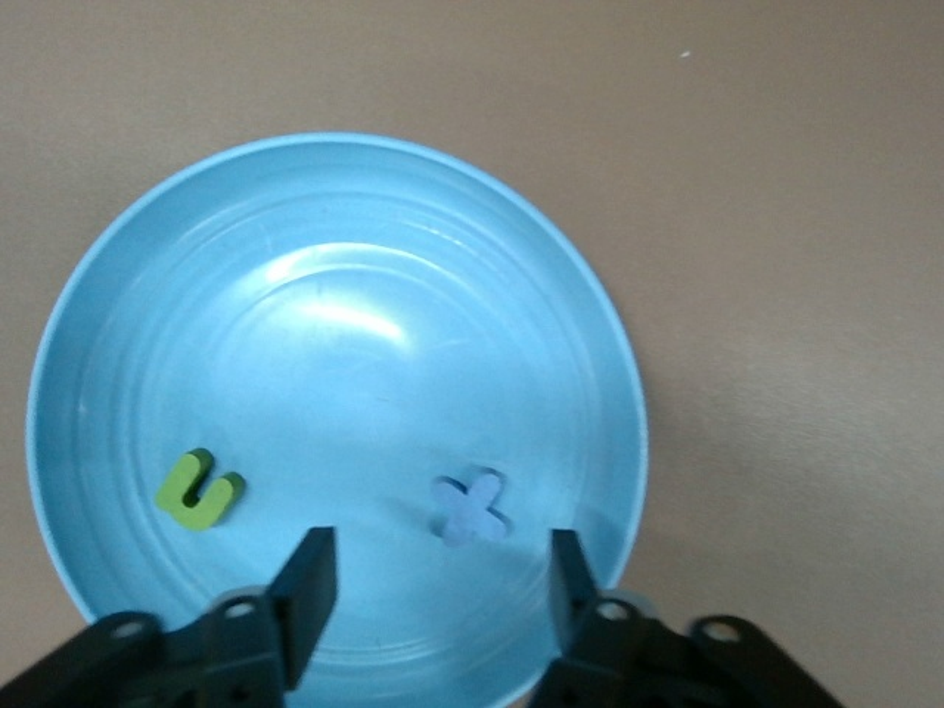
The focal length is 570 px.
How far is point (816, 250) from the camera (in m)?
0.20
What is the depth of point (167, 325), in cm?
19.7
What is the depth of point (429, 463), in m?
0.20
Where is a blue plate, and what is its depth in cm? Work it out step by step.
Location: (133, 294)
Edge pixels: (27, 421), (645, 421)
Span in the image = 645 - 27 = 618 px
Physical span ≈ 19.8 cm
Distance = focal length · physical span / span in the image = 570 · 19.8 / 618 = 18.3 cm
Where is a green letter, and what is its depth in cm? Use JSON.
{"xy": [189, 508], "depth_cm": 20.0}
